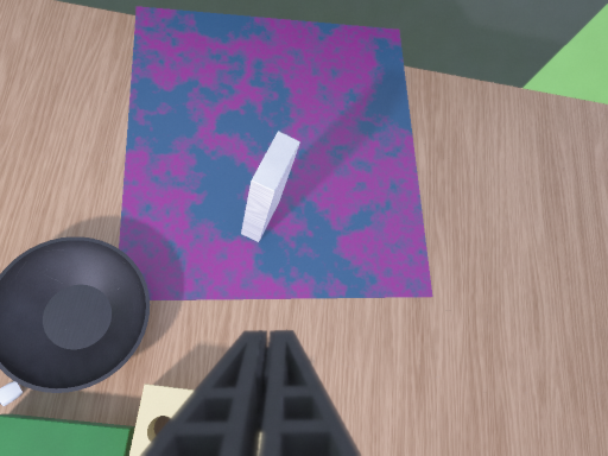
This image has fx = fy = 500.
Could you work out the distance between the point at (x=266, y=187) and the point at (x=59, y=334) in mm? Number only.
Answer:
240
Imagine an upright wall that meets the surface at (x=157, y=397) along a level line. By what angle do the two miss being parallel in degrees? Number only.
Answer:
90
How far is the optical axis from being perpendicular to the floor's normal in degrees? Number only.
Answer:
69
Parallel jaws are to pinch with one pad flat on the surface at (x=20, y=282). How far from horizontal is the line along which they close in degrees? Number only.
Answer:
47
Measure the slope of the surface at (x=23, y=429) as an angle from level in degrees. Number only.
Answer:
0
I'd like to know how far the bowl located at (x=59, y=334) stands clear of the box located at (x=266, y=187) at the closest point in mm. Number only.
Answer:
105
